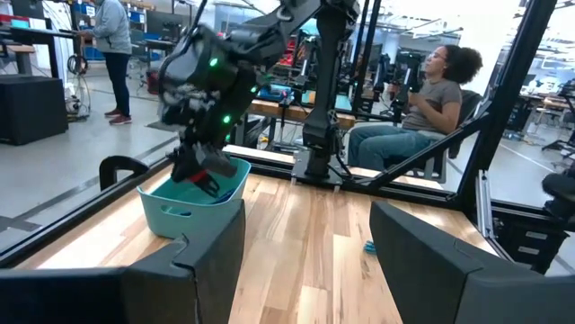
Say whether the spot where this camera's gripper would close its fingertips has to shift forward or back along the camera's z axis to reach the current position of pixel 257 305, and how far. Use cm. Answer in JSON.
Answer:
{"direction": "forward", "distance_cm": 25.4}

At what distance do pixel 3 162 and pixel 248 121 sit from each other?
2.011 m

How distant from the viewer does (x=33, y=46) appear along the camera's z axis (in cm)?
338.6

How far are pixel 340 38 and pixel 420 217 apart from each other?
1.341ft

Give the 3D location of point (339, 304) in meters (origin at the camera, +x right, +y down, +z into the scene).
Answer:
(0.065, 0.185, 0.382)

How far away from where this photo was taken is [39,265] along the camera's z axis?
37.1 cm

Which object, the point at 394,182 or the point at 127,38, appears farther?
the point at 127,38

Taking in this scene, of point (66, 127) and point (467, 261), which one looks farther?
point (66, 127)

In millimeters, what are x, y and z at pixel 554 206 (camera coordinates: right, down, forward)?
(622, 98, 674)

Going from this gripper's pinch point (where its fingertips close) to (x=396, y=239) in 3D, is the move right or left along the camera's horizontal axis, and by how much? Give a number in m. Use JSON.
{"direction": "right", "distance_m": 0.022}

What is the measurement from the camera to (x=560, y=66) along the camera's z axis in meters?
3.721

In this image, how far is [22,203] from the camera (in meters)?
1.827

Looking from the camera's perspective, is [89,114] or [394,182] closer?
[394,182]

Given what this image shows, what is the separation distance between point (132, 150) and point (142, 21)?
2.937 metres

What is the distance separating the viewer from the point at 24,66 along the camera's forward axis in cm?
317.4

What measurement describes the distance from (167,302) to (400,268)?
0.064m

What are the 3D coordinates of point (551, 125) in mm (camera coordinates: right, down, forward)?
(3912, -581, 4299)

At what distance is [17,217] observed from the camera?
67.02 inches

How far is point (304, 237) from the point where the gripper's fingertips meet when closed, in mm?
415

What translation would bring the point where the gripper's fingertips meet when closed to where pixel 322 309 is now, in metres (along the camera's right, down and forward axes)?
(0.033, 0.166, 0.261)

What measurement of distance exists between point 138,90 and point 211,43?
17.878 ft

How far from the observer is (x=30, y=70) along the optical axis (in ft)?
10.596

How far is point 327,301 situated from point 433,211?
0.407 metres

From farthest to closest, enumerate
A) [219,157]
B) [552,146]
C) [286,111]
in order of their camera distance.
[552,146], [286,111], [219,157]

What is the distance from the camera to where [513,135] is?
4.433 metres

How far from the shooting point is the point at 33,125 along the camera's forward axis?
2729mm

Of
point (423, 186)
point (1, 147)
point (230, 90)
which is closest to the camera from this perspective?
point (230, 90)
